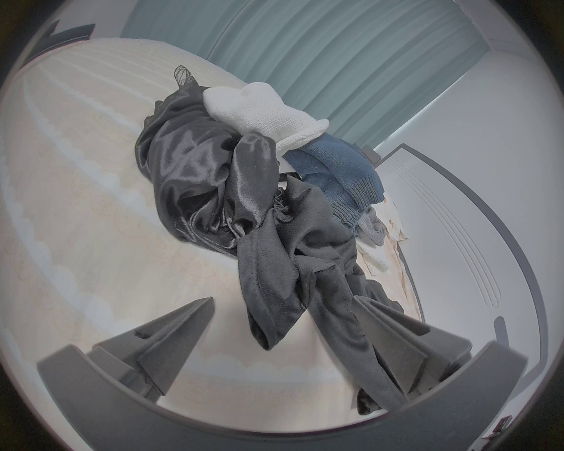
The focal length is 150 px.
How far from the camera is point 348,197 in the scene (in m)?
0.254

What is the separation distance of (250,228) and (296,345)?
10.7 centimetres

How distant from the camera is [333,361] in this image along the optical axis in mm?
117

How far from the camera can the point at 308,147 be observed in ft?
0.600

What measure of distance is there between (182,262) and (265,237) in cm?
6.3

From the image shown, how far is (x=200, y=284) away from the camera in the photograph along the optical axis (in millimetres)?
93

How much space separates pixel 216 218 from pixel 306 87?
1431 mm

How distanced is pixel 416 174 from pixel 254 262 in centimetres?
100.3

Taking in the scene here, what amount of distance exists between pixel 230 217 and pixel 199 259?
3.9 cm

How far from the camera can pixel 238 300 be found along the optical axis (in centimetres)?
10.4

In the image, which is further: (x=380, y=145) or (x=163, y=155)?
(x=380, y=145)

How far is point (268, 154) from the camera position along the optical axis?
0.129m

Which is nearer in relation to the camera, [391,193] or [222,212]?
[222,212]

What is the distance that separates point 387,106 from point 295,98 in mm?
820

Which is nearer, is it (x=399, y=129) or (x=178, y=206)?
(x=178, y=206)

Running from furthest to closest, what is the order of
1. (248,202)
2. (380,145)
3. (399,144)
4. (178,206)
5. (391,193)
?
(380,145) → (399,144) → (391,193) → (248,202) → (178,206)

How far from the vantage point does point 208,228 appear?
0.352ft

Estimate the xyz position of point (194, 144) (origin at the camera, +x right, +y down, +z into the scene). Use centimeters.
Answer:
(-6.8, -6.3, 10.0)

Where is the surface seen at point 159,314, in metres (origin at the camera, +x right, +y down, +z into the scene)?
(-0.072, 0.052, 0.067)

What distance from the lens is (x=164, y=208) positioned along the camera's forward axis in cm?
8.8

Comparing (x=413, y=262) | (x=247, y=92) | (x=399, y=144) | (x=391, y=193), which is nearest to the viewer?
(x=247, y=92)

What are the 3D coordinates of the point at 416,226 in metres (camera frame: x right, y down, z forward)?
(0.606, 0.005, 0.544)

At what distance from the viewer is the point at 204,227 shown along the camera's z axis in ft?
0.346
